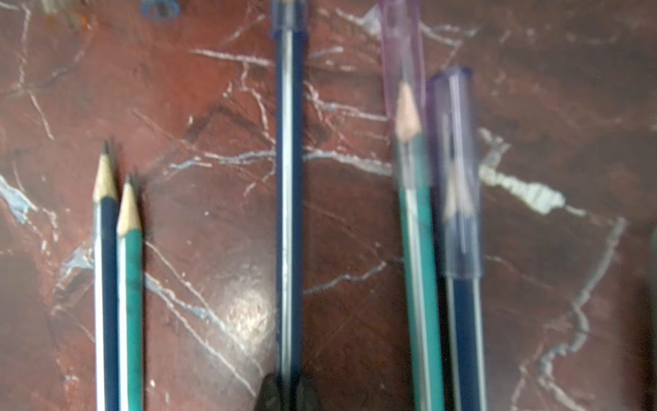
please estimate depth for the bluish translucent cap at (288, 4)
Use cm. 8.3
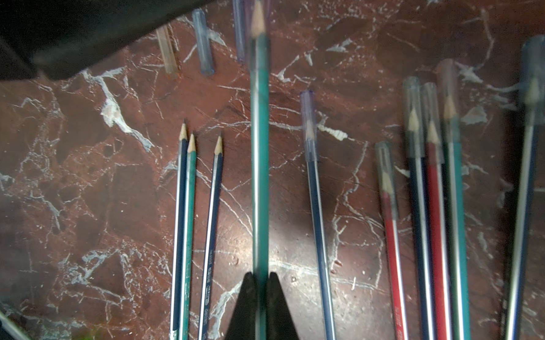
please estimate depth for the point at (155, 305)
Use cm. 18.1
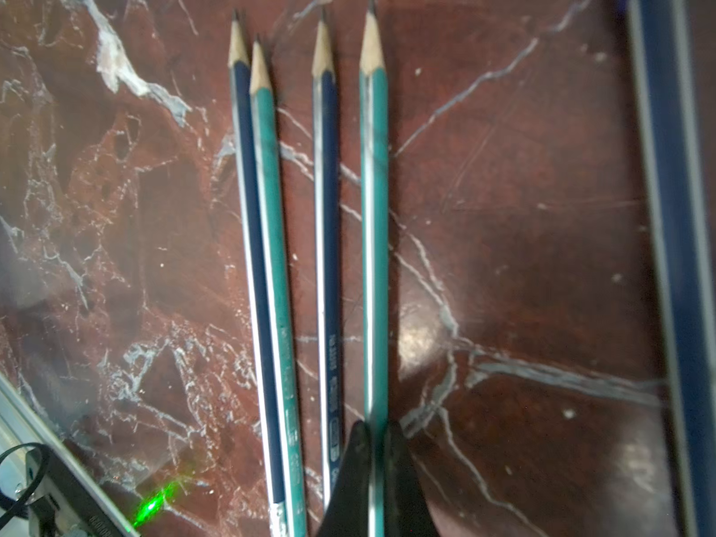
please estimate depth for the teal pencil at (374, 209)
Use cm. 8.5
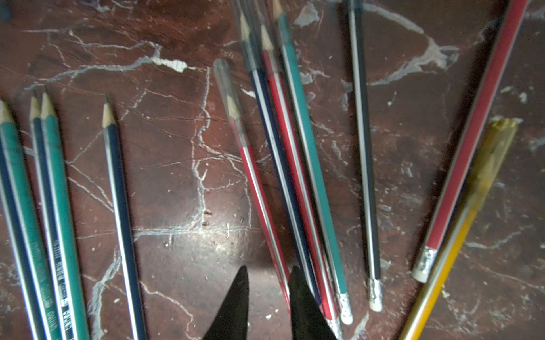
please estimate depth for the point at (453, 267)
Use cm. 11.5
